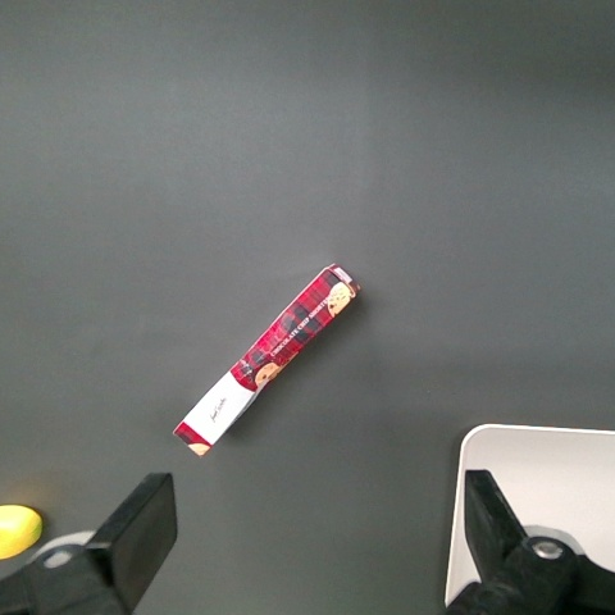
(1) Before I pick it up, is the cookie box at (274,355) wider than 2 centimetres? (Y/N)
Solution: Y
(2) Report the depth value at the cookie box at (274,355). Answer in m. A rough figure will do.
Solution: Estimated at 0.49 metres.
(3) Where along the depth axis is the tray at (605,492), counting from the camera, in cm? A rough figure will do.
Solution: That's 60 centimetres.
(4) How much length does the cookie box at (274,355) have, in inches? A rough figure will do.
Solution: It comes to about 9 inches.
